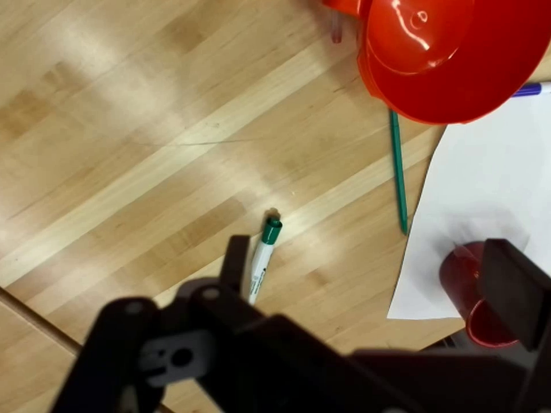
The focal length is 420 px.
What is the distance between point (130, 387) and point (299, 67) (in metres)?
0.329

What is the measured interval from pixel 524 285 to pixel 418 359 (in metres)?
0.059

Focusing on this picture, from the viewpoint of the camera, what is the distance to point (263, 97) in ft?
1.240

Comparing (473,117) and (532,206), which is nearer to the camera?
(473,117)

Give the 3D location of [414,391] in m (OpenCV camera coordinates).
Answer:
(0.027, 0.036, 0.081)

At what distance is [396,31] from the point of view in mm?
356

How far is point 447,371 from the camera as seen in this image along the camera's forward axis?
87 mm

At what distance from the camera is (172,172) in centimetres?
40.6

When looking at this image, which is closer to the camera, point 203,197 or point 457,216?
point 203,197

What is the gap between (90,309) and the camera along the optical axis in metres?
0.475

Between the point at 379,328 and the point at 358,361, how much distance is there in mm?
473

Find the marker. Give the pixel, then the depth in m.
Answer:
(262, 261), 0.448 m

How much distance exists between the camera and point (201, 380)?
0.114 m

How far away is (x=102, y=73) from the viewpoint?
0.357 m

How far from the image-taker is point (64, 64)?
350mm

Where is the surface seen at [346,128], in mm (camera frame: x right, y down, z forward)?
(68, -74, 398)

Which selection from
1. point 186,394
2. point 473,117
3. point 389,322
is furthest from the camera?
point 186,394

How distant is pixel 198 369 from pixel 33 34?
0.332 metres
